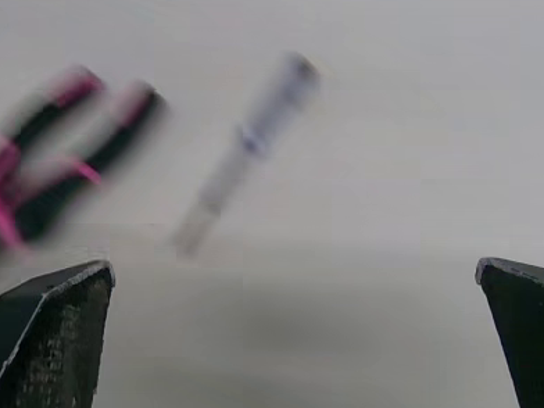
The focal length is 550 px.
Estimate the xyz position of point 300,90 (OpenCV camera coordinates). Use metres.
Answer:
(0.013, -0.054, 0.266)

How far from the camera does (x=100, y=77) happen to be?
27.3 centimetres

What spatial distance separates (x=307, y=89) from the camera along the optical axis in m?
0.267

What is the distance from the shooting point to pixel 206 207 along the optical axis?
0.213m

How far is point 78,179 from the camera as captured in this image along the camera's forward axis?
8.58 inches

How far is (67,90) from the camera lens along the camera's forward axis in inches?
9.90

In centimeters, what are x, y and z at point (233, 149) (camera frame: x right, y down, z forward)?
(-1.7, -2.3, 23.7)

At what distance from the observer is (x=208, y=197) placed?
216 millimetres

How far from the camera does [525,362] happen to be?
86 mm

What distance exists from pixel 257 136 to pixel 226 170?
0.95 inches

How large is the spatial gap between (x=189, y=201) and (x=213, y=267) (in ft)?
0.124

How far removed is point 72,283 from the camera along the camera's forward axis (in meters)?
0.080

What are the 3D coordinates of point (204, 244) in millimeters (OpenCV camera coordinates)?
(-25, 15, 198)

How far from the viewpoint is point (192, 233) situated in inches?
7.95
